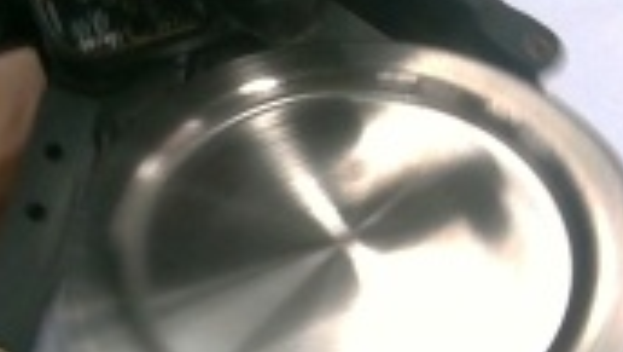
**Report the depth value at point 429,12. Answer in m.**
0.145

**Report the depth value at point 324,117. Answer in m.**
0.107

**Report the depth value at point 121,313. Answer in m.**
0.089

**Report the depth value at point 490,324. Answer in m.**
0.090

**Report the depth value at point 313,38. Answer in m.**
0.137

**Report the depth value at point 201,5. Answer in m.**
0.128

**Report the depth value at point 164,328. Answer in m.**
0.089

